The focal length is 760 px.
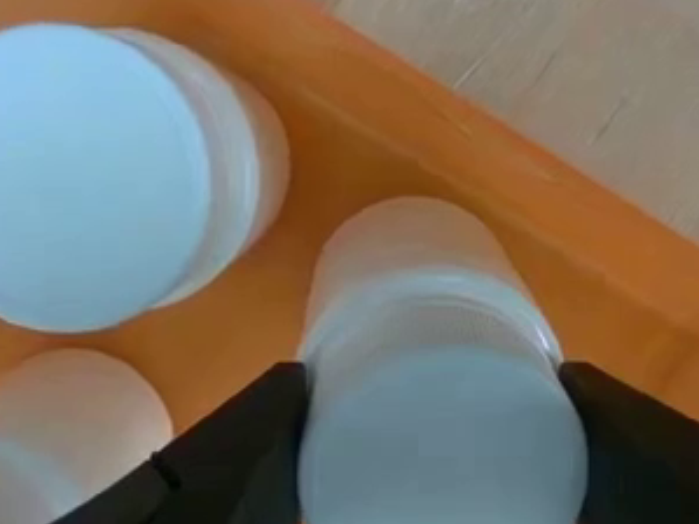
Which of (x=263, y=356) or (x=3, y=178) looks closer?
(x=3, y=178)

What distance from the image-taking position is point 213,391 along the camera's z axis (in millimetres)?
166

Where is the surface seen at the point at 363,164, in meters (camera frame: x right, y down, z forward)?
(0.003, -0.020, 0.158)

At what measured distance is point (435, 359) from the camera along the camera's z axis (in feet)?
0.292

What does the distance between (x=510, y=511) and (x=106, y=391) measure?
3.37 inches

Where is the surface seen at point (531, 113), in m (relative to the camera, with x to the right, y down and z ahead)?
(0.038, -0.031, 0.156)

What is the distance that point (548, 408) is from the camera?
0.090 m

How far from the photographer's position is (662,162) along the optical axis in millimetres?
157

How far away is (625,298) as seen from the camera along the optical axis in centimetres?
16.1

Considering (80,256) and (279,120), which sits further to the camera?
(279,120)

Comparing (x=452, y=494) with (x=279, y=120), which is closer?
(x=452, y=494)

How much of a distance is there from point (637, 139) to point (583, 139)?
0.011 metres

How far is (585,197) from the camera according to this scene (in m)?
0.158

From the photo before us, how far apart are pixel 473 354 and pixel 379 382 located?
0.038ft

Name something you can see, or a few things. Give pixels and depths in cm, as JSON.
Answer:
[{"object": "white bottle", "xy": [438, 440], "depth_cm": 9.1}]

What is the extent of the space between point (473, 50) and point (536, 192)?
32mm

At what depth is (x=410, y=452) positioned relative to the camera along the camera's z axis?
9.1 centimetres

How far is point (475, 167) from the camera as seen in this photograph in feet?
0.518
